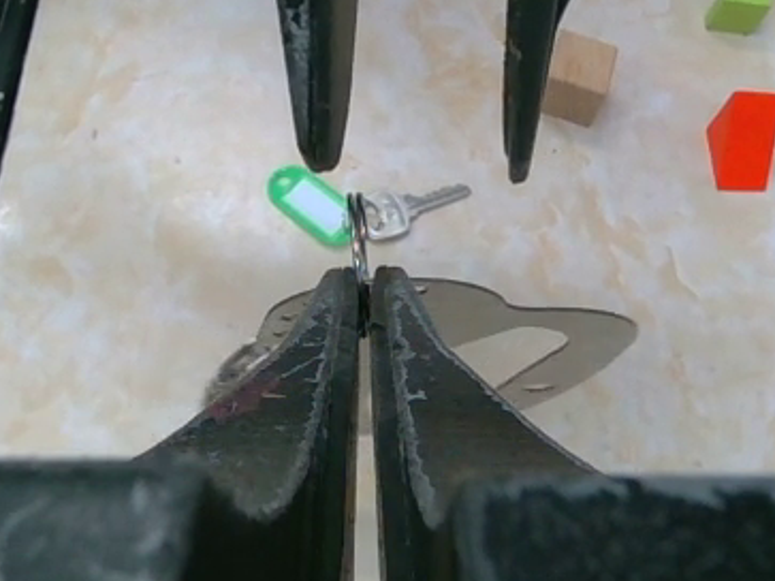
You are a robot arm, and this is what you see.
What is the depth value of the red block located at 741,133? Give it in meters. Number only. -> 0.435
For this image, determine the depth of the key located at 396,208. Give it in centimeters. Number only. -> 42.3
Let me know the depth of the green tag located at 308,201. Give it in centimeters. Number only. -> 41.9
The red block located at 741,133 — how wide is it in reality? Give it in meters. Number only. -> 0.031
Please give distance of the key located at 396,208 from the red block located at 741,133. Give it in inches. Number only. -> 6.6
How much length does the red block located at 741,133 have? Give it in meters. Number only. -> 0.050
